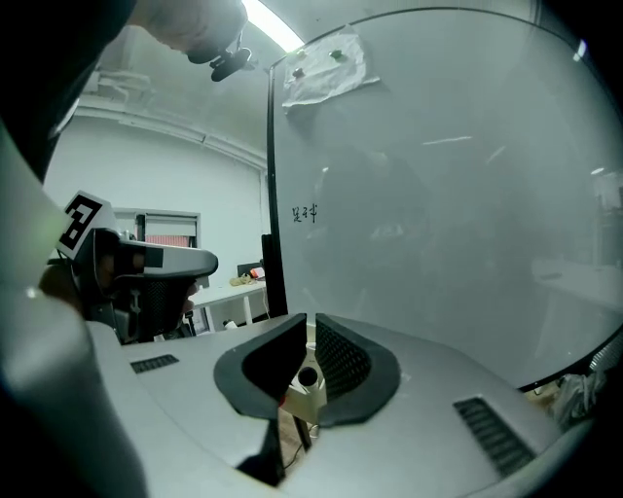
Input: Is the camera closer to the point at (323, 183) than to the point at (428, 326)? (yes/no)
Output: no
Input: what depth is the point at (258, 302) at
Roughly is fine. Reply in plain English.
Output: Along the camera's viewing axis, the point at (258, 302) is 219 cm out.
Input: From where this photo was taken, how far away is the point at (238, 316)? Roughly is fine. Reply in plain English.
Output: The range from the camera to the point at (238, 316) is 195 cm.
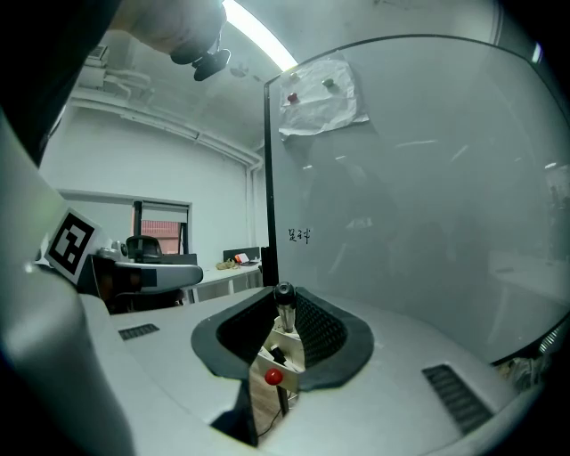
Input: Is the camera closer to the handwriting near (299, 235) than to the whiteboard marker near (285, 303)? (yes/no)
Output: no
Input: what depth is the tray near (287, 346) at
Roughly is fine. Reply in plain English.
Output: Along the camera's viewing axis, the tray near (287, 346) is 21 cm out.
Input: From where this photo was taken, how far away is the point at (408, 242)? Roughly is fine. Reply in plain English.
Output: The range from the camera to the point at (408, 242) is 16 cm.
